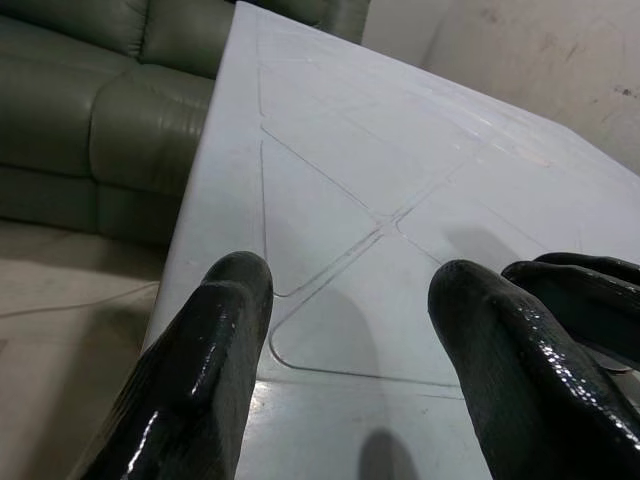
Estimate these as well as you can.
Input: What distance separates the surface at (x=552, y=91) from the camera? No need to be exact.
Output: It's about 107 cm away.
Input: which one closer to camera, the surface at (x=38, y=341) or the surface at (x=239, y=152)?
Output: I'd say the surface at (x=239, y=152).
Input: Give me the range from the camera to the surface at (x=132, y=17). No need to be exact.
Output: Maybe 111 cm.
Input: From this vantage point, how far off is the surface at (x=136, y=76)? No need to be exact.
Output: Approximately 98 cm.
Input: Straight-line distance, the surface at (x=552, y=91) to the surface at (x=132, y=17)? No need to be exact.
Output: About 115 cm, straight-line.
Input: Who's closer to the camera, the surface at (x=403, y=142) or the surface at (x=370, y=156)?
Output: the surface at (x=370, y=156)
